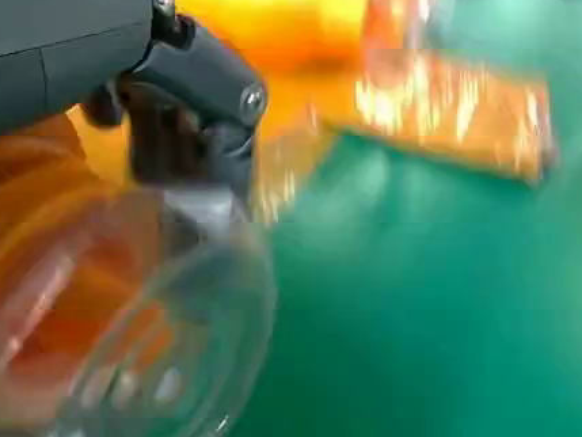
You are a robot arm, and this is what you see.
Q1. Can you tell me whether pixel 375,247 or pixel 525,178 is closer to the camera?
A1. Pixel 375,247.

Q2. Can you tell me whether pixel 555,185 or pixel 337,213 is closer to the camera?
A2. Pixel 337,213.

Q3. Can you tell me whether pixel 343,125 or pixel 579,107 is closer to the camera?
A3. Pixel 343,125.

Q4. What depth would a depth sensor at the camera report for pixel 548,171?
A4. 35 cm.

Q5. Checking: how far is pixel 337,213 from pixel 579,107?
A5. 24 cm.

Q6. Judging from the image, how far is pixel 343,125 from pixel 525,178?
A6. 11 cm.

